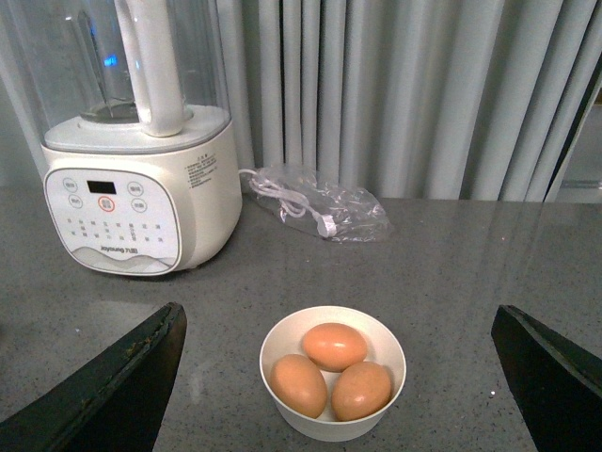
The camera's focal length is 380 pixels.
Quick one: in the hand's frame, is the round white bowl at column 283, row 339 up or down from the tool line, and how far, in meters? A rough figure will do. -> 0.18 m down
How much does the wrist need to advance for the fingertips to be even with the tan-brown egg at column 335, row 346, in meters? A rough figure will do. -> 0.15 m
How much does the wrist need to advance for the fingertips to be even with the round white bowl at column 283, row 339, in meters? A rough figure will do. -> 0.17 m
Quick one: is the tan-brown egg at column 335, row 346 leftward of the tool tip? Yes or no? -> No
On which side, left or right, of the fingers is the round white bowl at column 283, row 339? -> Left
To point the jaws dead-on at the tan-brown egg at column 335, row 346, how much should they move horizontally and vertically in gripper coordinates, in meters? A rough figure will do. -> 0.02 m right, then 0.18 m down
